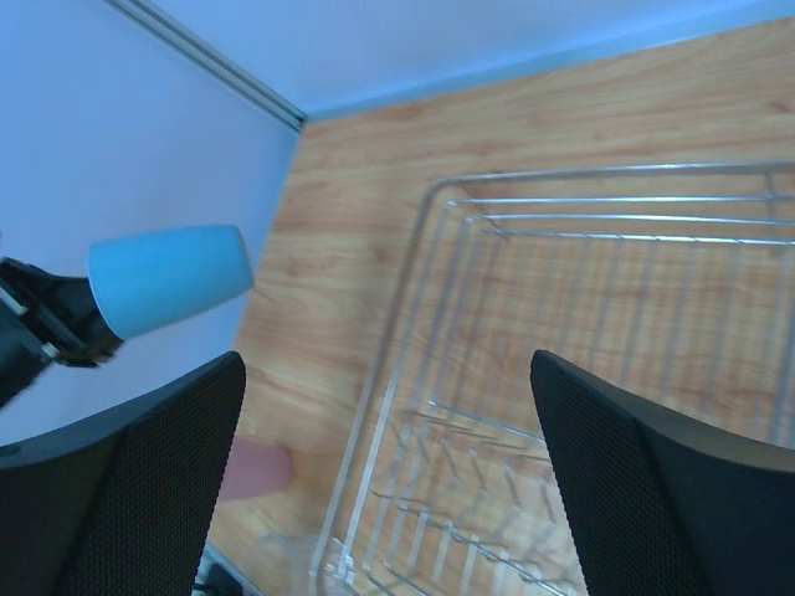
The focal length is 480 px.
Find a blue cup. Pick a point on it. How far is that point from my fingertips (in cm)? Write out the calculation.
Where the fingertips would meet: at (388, 361), depth: about 14.9 cm
Blue cup: at (153, 279), depth: about 34.9 cm
Ahead = object depth - fingertip depth = 34.9 - 14.9 = 20.0 cm
Right of the fingertips: about -17.3 cm
Down from the fingertips: about -3.2 cm
Distance = sqrt(ahead^2 + right^2 + down^2) = sqrt(20.0^2 + (-17.3)^2 + (-3.2)^2) = 26.6 cm
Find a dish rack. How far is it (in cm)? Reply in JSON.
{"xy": [647, 273], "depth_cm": 42.3}
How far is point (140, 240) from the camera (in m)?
0.364
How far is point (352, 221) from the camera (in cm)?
71.0
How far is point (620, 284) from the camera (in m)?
0.436
